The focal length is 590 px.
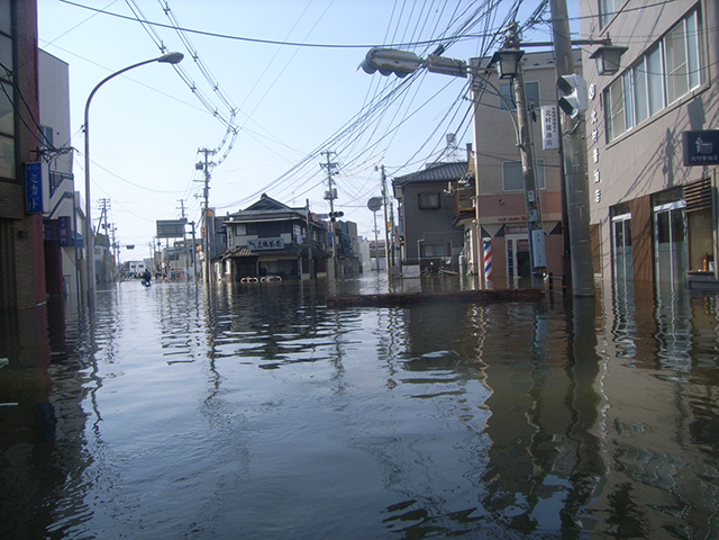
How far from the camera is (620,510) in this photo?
8.98 feet

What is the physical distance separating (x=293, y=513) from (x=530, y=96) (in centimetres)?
3032

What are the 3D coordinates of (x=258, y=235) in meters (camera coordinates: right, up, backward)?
(-10.11, 3.45, -59.28)

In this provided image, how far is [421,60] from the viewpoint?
14.3 meters

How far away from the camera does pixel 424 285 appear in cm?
2694

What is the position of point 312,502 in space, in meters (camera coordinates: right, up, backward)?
(-0.23, -1.16, -2.96)

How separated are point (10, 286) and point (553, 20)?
16.0 meters

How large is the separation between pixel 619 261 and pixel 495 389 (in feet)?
56.9

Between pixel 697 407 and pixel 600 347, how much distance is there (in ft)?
9.03

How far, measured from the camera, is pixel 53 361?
7641mm

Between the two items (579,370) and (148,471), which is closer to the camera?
(148,471)

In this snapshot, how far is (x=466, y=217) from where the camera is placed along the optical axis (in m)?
35.4

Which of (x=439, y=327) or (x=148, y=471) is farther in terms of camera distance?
(x=439, y=327)

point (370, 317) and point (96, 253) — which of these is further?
point (96, 253)

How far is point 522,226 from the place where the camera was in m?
30.4

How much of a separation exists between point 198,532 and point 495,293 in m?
12.4

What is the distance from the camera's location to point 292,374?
6.26 metres

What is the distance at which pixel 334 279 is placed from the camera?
49.0 meters

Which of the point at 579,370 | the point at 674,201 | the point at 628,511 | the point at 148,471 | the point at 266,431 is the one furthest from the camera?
the point at 674,201

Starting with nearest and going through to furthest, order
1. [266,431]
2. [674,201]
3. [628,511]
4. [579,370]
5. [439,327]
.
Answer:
[628,511] < [266,431] < [579,370] < [439,327] < [674,201]

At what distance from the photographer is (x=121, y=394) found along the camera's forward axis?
5629 millimetres

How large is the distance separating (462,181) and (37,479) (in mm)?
33457

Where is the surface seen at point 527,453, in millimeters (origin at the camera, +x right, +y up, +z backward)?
(988, -1080, -3467)
